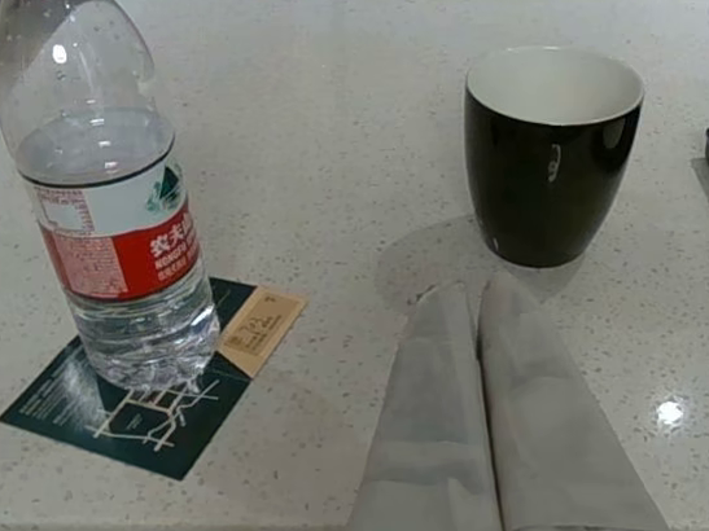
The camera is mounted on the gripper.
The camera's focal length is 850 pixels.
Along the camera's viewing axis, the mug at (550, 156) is 41.2 cm out.
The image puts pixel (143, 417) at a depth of 38.4 cm.
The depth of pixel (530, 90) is 47.8 cm.
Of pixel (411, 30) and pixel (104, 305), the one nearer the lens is pixel (104, 305).
